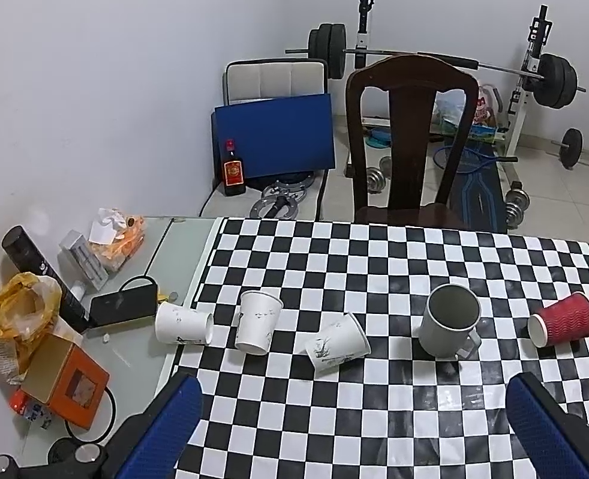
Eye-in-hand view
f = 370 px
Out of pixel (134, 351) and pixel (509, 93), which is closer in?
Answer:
pixel (134, 351)
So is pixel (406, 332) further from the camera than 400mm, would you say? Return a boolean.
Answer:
true
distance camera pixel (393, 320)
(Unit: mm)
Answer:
617mm
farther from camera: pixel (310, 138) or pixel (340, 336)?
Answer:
pixel (310, 138)
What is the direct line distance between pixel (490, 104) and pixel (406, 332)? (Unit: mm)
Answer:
2085mm
